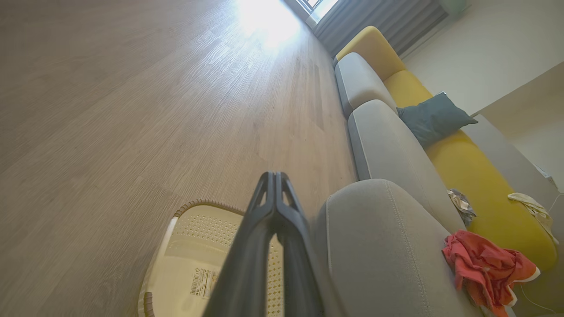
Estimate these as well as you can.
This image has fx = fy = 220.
Need the farther of pixel (469, 15) and pixel (149, 154) from the camera. Return JSON. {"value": "pixel (469, 15)"}
Say the depth of pixel (369, 47). I need it in inches. Return JSON. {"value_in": 99.6}
Camera-wise, pixel (404, 116) or pixel (398, 171), which is closer? Return JSON. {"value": "pixel (398, 171)"}
How far away from the viewer does pixel (68, 158) sit (inches)? Return JSON. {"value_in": 16.9}
camera to pixel (344, 256) distance pls
I need it in inches. Return JSON. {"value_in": 23.5}
